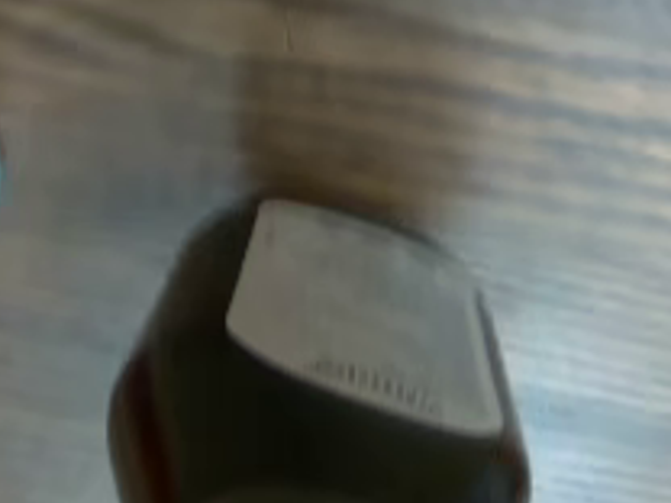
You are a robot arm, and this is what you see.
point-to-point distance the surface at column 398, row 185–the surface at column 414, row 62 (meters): 0.023
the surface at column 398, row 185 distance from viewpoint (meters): 0.193
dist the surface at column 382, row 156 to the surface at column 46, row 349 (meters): 0.081
